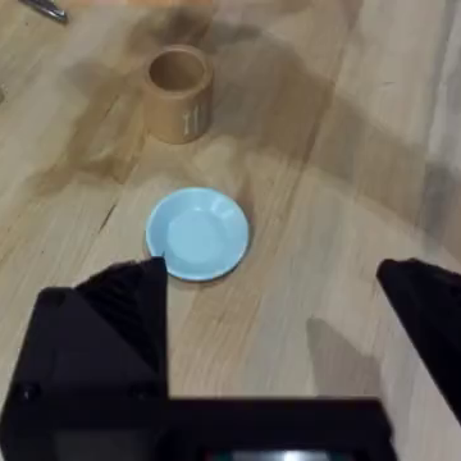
- For the log: distance between the container at (181, 94) and the blue plate at (197, 233), in centimetres? Digits only.
= 10.8
- How wide should I open the fingers to get around the blue plate, in centimetres? Digits only.
= 7.9
- Guess how far the container is from the lens. I need it in centimetres. Digits only.
= 35.9
- What's the distance to the blue plate from the camera position, in centimetres? Digits only.
= 36.5
